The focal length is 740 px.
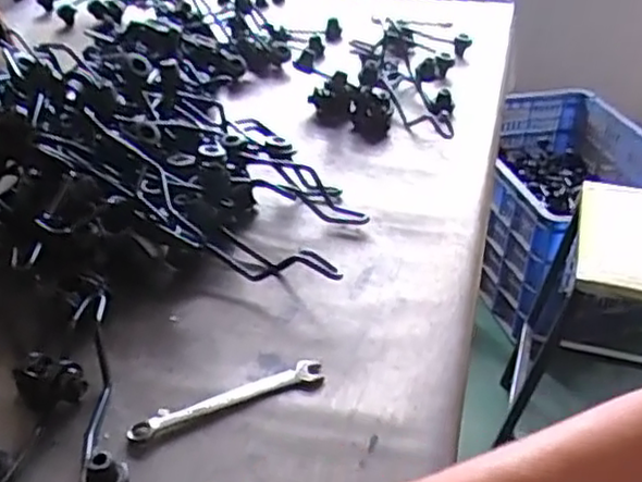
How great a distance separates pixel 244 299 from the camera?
2.320 ft

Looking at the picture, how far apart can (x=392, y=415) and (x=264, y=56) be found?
2.377ft

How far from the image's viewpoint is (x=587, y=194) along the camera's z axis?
127.3 cm

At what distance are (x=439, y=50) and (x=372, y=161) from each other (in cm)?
32.6

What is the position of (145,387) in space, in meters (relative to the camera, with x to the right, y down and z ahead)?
(-0.147, 0.123, 0.609)

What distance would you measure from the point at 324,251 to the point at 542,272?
0.978 m

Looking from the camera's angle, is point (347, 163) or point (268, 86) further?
point (268, 86)

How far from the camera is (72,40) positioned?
49.33 inches

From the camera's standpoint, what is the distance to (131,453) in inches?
21.62

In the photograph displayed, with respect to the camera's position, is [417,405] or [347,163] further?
[347,163]

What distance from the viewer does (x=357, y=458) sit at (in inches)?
21.60

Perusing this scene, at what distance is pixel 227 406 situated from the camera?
1.915 ft

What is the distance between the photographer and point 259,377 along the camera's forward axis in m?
0.627

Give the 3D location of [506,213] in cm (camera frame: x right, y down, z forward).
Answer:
(42.3, -6.1, 169.5)

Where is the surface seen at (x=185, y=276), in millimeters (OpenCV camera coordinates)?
(-135, 36, 733)

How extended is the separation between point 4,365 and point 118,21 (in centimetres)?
80.3

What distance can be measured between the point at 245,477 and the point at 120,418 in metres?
0.117

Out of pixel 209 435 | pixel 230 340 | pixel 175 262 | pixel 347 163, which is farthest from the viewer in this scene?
pixel 347 163

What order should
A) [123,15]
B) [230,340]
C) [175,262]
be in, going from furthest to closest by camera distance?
[123,15] > [175,262] > [230,340]

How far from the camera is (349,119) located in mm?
1009

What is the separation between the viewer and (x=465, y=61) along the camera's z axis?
119.7cm

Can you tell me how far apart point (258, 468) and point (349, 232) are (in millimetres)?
332

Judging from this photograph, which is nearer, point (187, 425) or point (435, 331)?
point (187, 425)
